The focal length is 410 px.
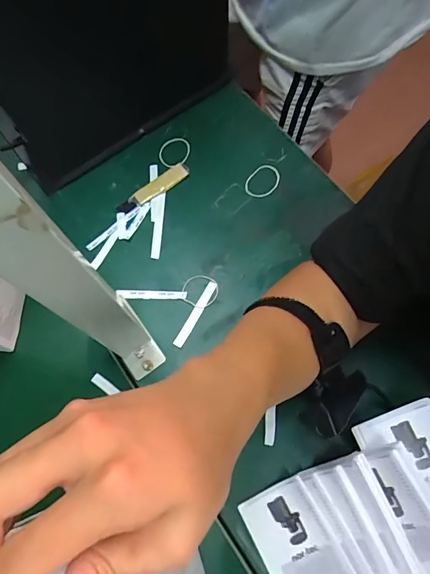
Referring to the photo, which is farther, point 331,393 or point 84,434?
point 331,393

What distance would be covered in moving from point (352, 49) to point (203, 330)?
464 mm

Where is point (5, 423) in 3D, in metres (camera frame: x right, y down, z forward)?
(-0.245, 0.159, 0.477)

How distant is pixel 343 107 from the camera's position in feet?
2.424

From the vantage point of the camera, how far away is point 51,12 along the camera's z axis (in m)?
0.523

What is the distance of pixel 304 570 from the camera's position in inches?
14.93

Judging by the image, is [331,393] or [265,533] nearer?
[331,393]

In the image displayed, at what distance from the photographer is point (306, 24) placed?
0.583m

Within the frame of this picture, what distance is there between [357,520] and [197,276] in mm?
300

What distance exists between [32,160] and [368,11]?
19.49 inches

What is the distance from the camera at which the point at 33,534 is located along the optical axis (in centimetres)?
15.8

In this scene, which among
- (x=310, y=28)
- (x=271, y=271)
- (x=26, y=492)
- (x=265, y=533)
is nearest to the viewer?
(x=26, y=492)

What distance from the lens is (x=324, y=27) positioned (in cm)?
59.1

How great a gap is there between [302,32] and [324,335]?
0.472 metres

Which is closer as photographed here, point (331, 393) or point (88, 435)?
point (88, 435)

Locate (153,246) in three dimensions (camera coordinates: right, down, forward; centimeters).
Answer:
(-7.7, -5.1, 51.0)

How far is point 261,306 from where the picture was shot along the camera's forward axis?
33.9cm

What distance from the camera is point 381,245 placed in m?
0.338

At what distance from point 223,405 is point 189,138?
17.44 inches

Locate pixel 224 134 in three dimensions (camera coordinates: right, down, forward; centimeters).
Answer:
(1.3, -21.2, 56.7)

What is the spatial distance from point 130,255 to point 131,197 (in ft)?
0.275

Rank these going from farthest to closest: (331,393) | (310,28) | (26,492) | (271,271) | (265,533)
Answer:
(310,28), (271,271), (265,533), (331,393), (26,492)

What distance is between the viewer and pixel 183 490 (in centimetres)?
18.3
